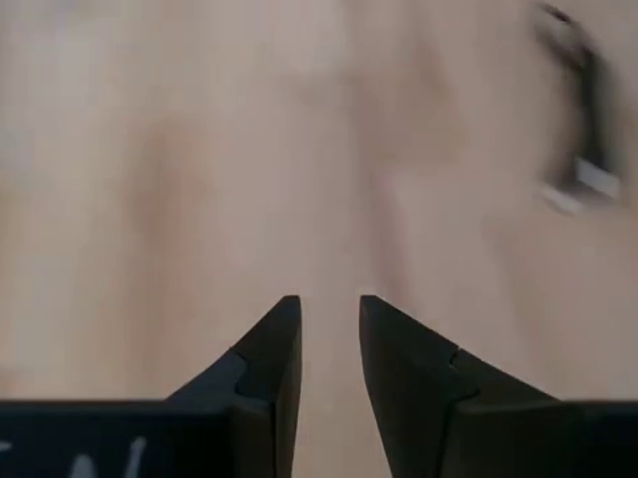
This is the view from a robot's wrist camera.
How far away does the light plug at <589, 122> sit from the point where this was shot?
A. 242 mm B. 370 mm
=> A
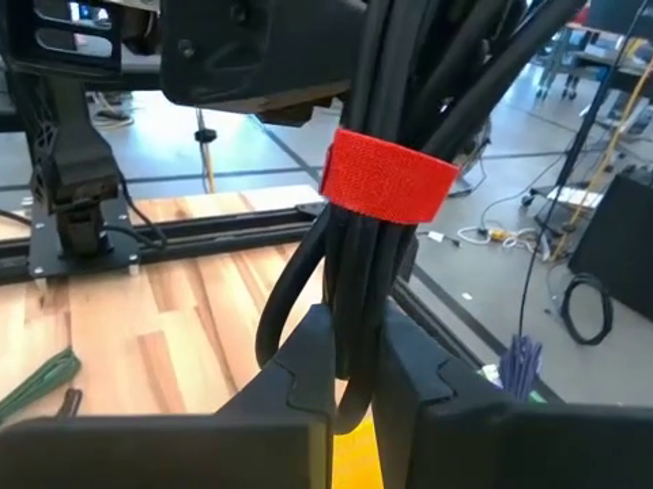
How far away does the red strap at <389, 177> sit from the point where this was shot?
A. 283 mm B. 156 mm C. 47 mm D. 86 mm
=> D
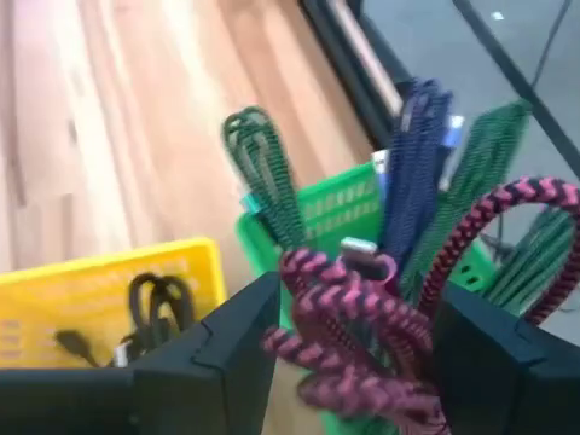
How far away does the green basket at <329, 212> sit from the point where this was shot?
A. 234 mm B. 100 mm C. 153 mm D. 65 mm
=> A
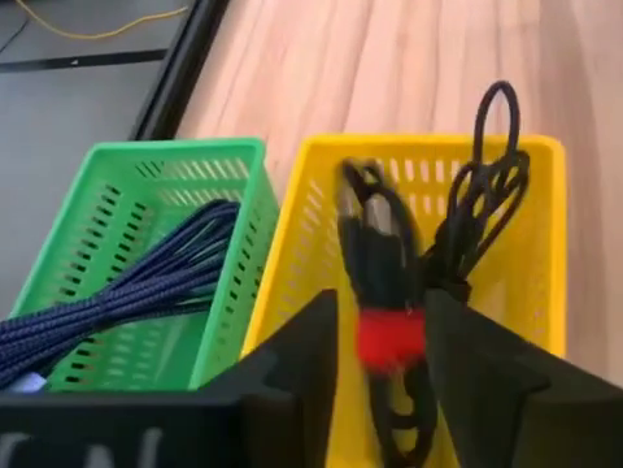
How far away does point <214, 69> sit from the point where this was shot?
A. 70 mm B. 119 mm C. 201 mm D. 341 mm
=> D
